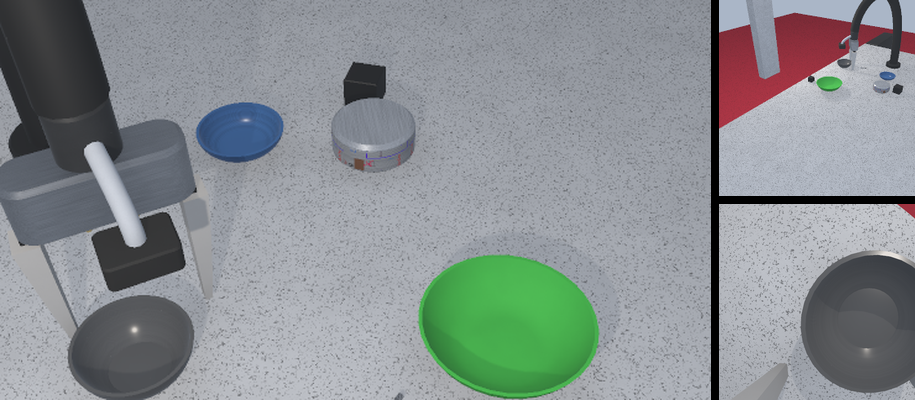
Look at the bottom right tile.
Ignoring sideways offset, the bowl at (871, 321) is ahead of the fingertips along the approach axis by 6 millimeters.
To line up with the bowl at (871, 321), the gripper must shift right.
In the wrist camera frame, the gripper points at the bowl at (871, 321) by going up.
